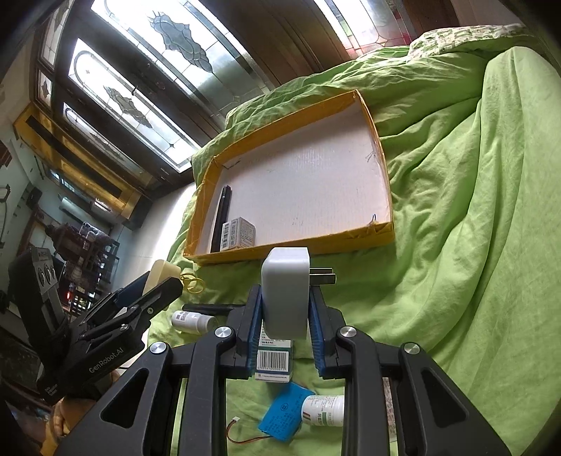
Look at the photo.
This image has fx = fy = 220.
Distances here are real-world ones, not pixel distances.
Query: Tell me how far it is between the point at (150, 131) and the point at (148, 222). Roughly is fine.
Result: ~1207 mm
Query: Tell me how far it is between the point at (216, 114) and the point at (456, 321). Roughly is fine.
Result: ~1429 mm
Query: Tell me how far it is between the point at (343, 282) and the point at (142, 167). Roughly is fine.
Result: ~2290 mm
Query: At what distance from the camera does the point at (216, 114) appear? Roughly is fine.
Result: ~1144 mm
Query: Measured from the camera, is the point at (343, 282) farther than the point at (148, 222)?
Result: No
